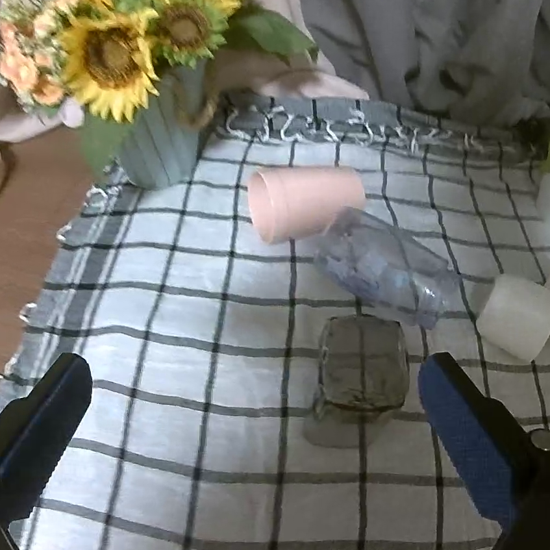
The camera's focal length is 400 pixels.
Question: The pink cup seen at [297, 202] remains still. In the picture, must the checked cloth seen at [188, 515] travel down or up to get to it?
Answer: Up.

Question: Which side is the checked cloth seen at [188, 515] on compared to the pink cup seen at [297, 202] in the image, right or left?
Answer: Left.

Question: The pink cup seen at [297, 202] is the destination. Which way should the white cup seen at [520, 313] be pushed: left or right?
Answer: Left.

